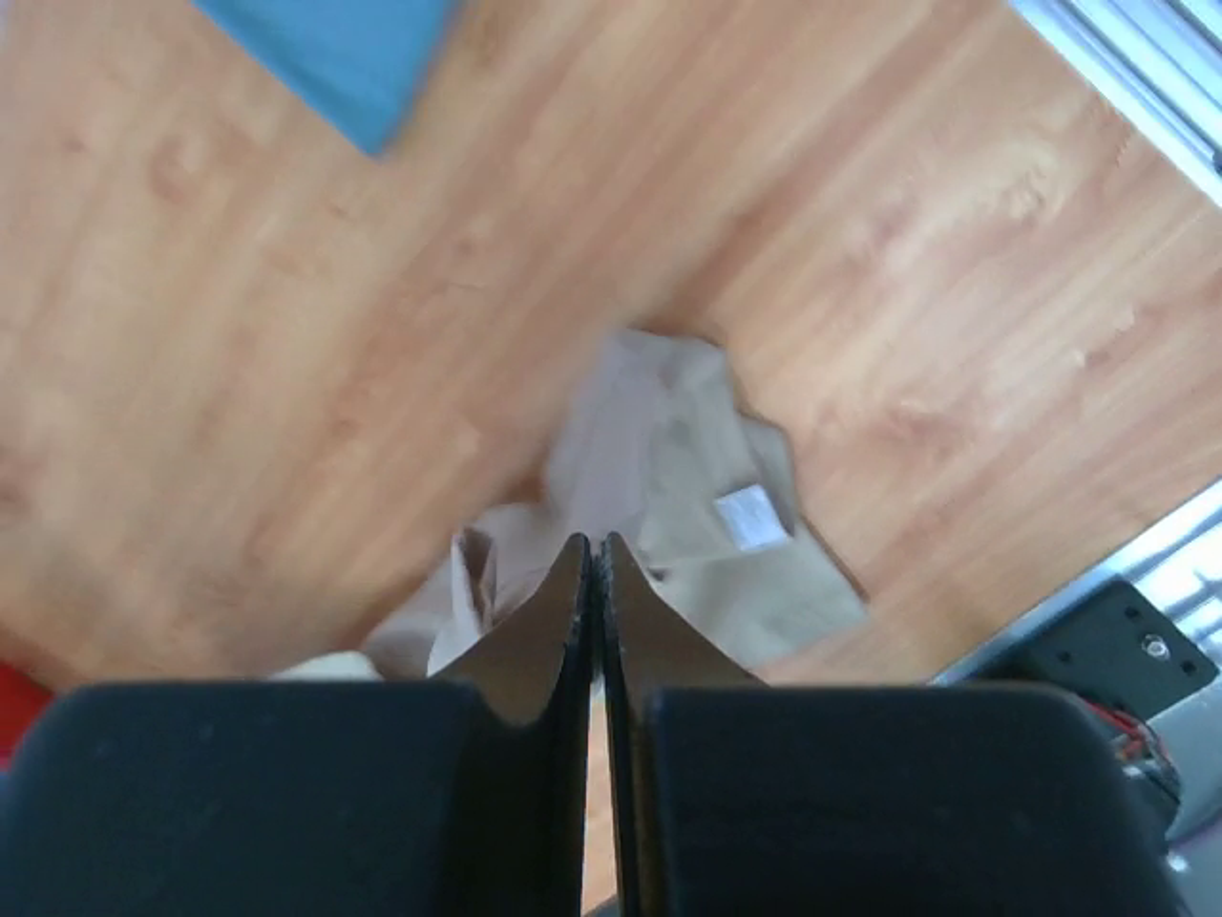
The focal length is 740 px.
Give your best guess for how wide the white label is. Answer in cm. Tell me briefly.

Looks like 2.8 cm.

